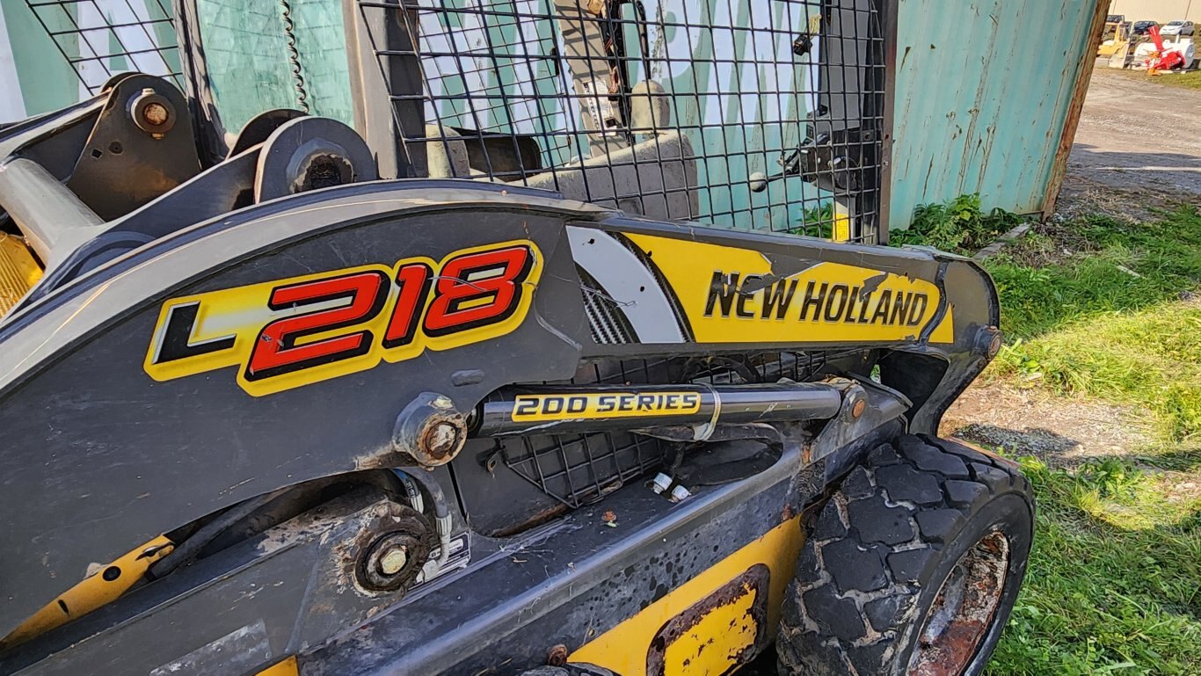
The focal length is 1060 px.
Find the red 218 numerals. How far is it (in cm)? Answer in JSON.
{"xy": [409, 315], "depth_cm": 173.5}
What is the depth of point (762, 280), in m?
2.359
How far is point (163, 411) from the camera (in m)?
1.546
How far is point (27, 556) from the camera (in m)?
1.484
